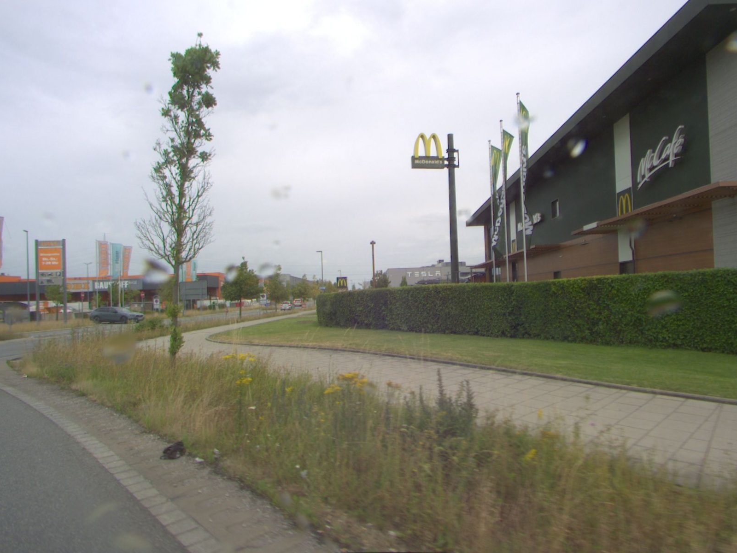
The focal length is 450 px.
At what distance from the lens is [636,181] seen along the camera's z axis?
19130 millimetres

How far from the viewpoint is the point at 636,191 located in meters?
19.2

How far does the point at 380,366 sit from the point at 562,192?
74.7 feet

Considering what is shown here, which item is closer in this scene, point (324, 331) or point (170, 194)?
point (170, 194)

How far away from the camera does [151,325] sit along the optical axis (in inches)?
914

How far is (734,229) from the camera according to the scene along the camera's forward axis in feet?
44.5

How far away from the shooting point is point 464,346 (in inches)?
442

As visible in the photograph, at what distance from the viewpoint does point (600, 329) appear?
10.6m

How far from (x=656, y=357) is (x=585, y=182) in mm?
17769

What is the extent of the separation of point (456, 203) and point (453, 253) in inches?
229

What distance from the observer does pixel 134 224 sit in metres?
7.97

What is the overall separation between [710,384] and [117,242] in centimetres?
6830

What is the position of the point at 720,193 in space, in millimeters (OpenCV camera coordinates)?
(10574, -2383, 13120)

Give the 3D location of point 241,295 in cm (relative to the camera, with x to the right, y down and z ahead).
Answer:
(-1073, 155, 3898)

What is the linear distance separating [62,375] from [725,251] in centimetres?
1825

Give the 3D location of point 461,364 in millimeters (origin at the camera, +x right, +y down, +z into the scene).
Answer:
(1820, 1653, 8695)

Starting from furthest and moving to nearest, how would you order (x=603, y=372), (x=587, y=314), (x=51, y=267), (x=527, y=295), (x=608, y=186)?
1. (x=51, y=267)
2. (x=608, y=186)
3. (x=527, y=295)
4. (x=587, y=314)
5. (x=603, y=372)

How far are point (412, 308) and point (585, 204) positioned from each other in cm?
1409

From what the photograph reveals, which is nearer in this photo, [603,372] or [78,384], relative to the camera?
[603,372]

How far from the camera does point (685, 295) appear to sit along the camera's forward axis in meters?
9.23

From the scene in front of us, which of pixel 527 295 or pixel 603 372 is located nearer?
pixel 603 372

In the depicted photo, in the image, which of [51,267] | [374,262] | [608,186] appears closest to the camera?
[608,186]

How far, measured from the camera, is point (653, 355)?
901 cm
